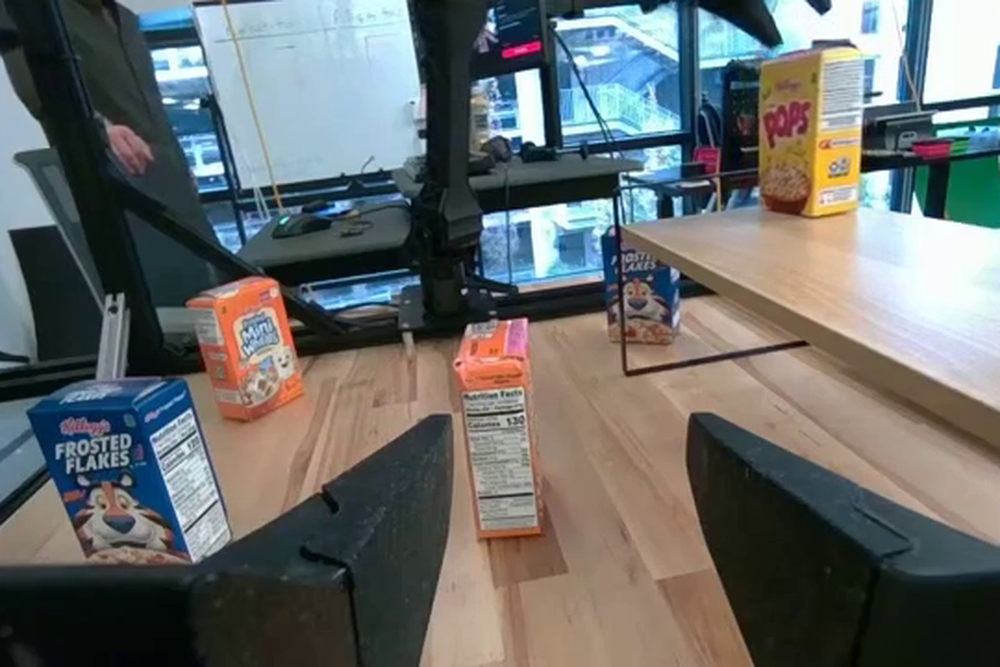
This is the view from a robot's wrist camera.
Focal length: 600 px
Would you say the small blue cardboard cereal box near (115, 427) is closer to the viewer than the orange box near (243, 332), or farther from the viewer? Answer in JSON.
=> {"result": "closer"}
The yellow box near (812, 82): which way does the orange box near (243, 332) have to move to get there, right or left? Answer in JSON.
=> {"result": "right"}
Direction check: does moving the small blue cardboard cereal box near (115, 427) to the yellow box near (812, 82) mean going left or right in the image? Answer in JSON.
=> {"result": "right"}
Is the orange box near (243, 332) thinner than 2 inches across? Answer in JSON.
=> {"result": false}
